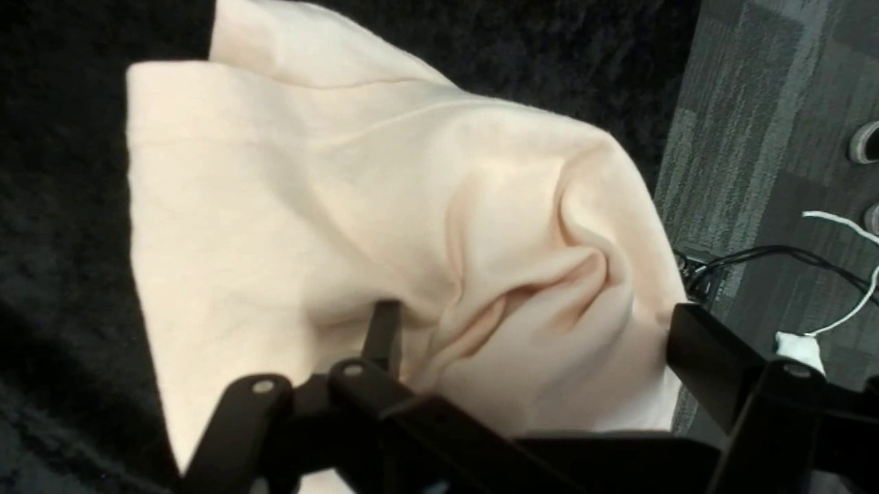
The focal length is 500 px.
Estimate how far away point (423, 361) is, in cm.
16.2
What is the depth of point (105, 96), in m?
0.176
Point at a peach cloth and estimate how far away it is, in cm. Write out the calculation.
Pixel: (346, 186)
Endpoints: (132, 239), (650, 197)
Size in pixels = √((650 - 132)² + (239 - 197)²) = 520 px
Physical size ≈ 16.0 cm
Depth = focal length · physical size / size in pixels = 500 · 16.0 / 520 = 15.4 cm
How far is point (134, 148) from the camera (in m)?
0.143
